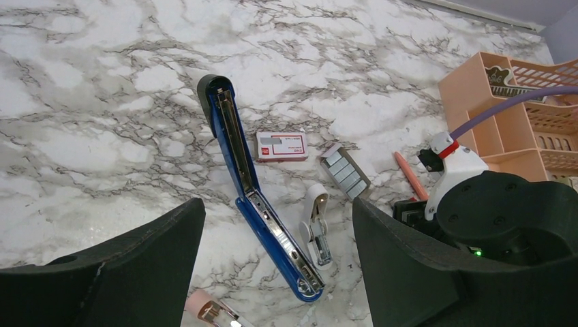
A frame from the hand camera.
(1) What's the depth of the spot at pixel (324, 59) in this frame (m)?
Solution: 0.475
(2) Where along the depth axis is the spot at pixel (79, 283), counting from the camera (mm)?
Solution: 60
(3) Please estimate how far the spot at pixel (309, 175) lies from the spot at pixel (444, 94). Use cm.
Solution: 31.0
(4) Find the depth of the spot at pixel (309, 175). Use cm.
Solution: 40.3
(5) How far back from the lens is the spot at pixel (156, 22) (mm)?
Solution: 403
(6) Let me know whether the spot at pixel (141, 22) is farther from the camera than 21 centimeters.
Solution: yes
